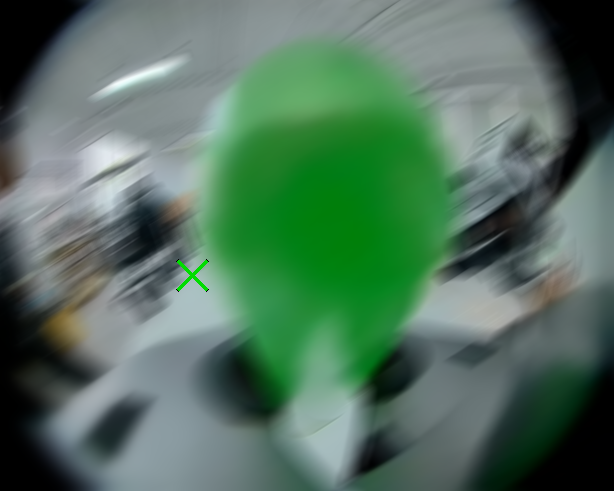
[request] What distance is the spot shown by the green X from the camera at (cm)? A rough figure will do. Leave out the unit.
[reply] 46
